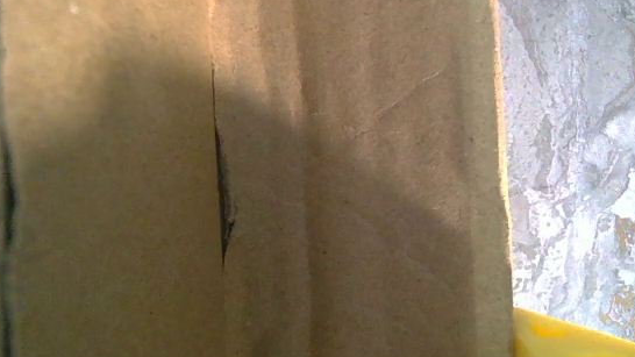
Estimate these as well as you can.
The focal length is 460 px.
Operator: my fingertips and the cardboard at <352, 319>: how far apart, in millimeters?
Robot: ~22mm
